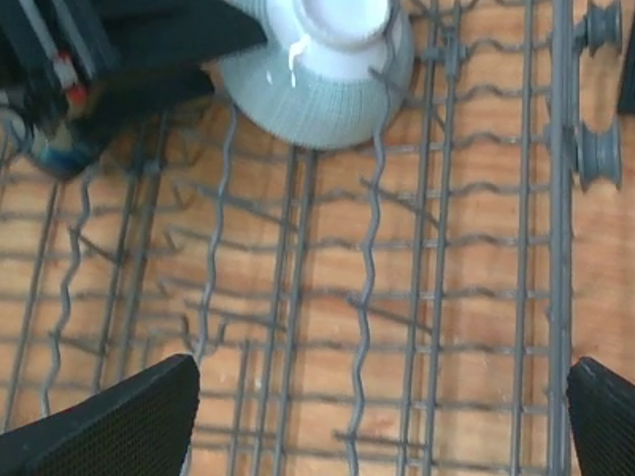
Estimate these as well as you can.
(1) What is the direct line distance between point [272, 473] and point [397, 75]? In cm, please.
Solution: Straight line: 22.3 centimetres.
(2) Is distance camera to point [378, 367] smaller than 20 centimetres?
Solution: No.
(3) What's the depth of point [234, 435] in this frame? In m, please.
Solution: That's 0.382 metres.
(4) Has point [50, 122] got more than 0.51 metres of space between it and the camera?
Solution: No.
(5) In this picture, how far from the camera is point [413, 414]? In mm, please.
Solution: I'd estimate 346 millimetres.
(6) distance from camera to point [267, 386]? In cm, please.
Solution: Its depth is about 38.3 centimetres.
